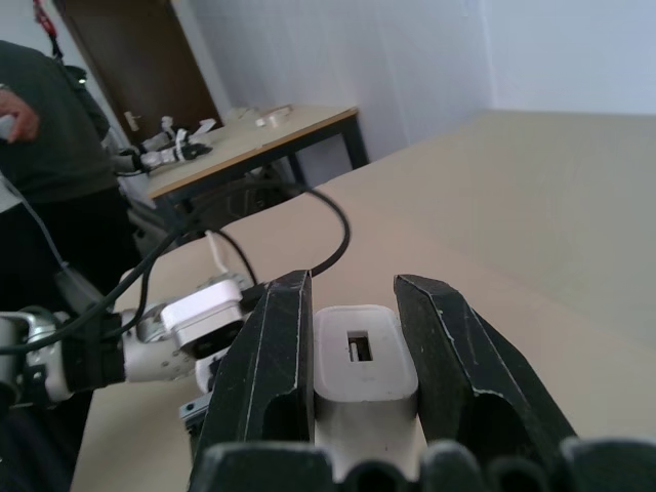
In terms of distance from the camera, does pixel <360, 408> exceed pixel <517, 87>?
No.

What is the direct line distance between pixel <523, 391> and pixel <360, 408>? Report lengths in centimeters.
2.9

the depth at pixel <523, 391>? Report lengths in centimeters.
6.1

Find the distance between pixel <476, 31> and the camera. Report lengths in centimeters.
79.5

Which has the larger distance to the camera, pixel <544, 390> or pixel <210, 354>?
pixel <210, 354>

How distant is pixel <544, 390> from pixel <210, 354>? Report lengths in centimeters.
24.2

Please give distance of pixel <476, 31> from pixel <517, 87>. Report lengths in centimeters.
14.5

